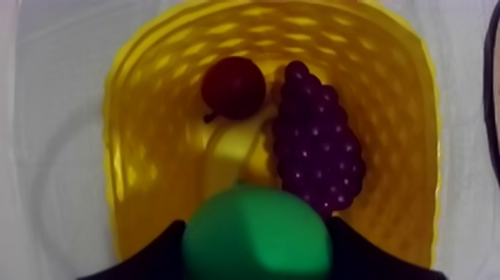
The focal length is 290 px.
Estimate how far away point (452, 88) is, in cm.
22.4
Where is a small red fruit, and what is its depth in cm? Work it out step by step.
Position in the image: (233, 87)
Edges: (200, 91), (265, 86)
Span in the image = √((265 - 200)² + (91 - 86)²) = 65 px
Real span ≈ 5.1 cm
Depth = focal length · real span / span in the image = 290 · 5.1 / 65 = 22.8 cm
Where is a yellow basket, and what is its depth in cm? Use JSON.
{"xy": [144, 149], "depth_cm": 19.6}
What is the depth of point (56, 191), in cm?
30.3
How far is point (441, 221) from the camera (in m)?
0.237
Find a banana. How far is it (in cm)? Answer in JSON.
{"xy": [231, 152], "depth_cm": 23.9}
